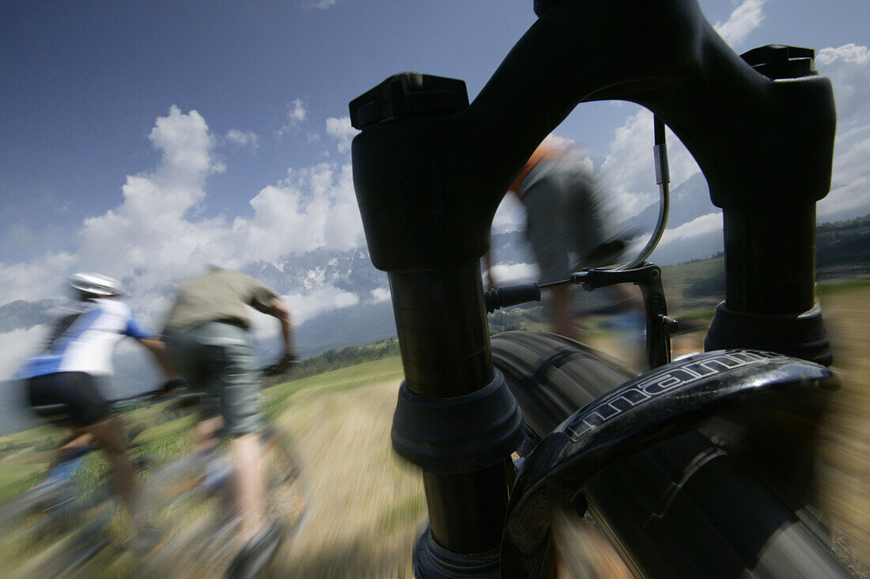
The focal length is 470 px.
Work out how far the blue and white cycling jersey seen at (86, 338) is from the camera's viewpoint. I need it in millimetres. 2398mm
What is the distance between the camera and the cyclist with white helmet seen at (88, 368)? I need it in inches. 92.1in
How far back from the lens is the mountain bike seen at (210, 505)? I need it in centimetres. 202.2cm
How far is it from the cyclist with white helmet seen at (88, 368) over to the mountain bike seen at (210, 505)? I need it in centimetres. 98.5cm
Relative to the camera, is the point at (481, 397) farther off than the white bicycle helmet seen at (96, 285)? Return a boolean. false
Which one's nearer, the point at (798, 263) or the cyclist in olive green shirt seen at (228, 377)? the point at (798, 263)
